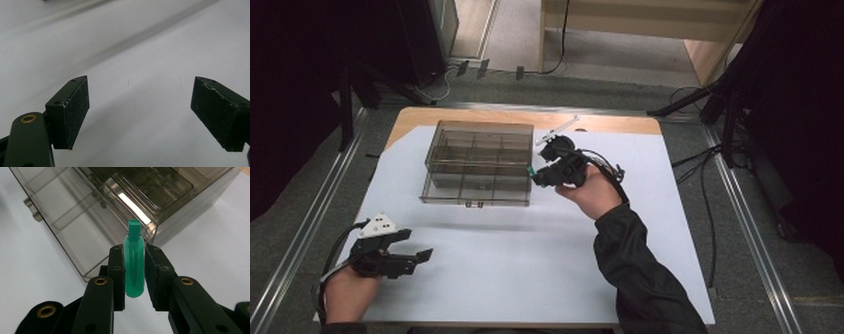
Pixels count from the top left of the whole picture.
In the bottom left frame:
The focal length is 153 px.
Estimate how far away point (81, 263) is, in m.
0.238
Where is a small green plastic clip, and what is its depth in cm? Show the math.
Pixel: (134, 267)
Opposite edges: (133, 220), (135, 297)
Apparent span = √((135 − 133)² + (297 − 220)²) = 77 px
Real span ≈ 5.0 cm
Distance = focal length × real span ÷ apparent span = 153 × 5.0 ÷ 77 = 9.9 cm
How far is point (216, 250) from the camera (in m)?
0.219
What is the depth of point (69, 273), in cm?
23.5
